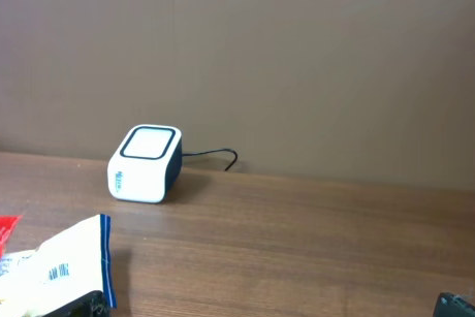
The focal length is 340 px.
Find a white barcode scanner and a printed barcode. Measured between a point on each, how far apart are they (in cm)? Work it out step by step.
White barcode scanner: pixel (145, 165), depth ≈ 49.3 cm
Printed barcode: pixel (60, 272), depth ≈ 30.2 cm
Offset across the image ≈ 10.7 cm
Depth offset = 49.3 − 30.2 = 19.1 cm
Distance = √(offset across the image² + depth offset²) = √(10.7² + 19.1²) = 21.9 cm
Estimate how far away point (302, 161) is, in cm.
62.7
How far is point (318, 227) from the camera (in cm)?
47.7
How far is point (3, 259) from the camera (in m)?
0.31
